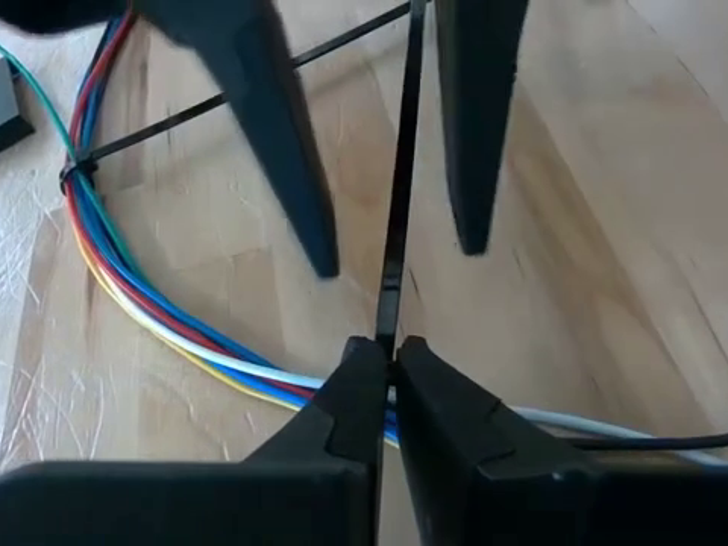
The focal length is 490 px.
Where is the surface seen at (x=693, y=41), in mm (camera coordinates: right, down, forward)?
(105, -74, 161)

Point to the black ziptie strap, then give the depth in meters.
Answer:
[389,310], 0.131 meters

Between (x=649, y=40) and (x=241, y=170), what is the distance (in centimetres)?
14.2

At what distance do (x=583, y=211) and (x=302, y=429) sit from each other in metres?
0.11

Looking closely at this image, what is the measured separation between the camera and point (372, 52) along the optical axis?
0.19m

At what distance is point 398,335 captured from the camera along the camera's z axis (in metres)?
0.13

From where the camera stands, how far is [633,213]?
138 mm

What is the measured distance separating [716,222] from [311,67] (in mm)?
142

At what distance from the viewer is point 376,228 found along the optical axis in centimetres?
15.0

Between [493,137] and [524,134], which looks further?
[524,134]

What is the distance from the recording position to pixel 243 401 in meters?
0.13

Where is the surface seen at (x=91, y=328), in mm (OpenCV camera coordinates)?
(-87, 18, 151)

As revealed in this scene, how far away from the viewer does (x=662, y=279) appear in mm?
128

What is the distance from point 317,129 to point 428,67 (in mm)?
46

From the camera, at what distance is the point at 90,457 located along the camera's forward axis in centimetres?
13.1

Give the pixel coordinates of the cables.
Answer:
(155, 320)

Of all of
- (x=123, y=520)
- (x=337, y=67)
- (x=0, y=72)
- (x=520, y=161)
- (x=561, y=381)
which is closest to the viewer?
(x=123, y=520)

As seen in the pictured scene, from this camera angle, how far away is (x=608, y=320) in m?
0.12

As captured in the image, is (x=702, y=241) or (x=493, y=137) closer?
(x=493, y=137)
